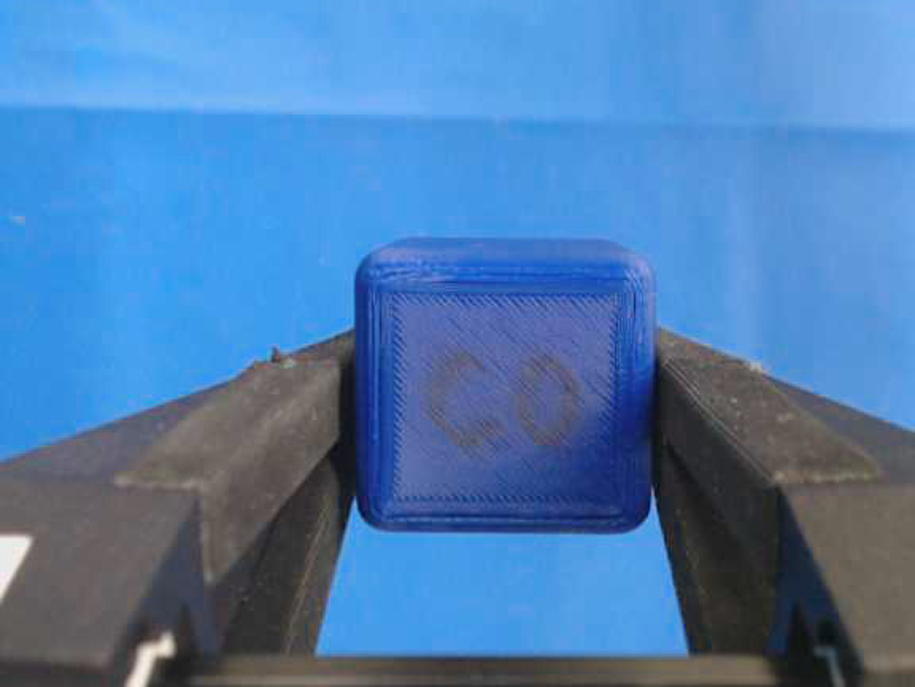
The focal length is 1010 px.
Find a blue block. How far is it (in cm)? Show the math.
Pixel: (504, 387)
Edges: (357, 384), (652, 387)
Span in pixels = √((652 - 357)² + (387 - 384)²) = 295 px
Real span ≈ 4.1 cm
Distance from the camera = focal length · real span / span in pixels = 1010 · 4.1 / 295 = 14.0 cm
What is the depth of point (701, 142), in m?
0.359
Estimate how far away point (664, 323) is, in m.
0.356
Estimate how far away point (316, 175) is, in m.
0.352
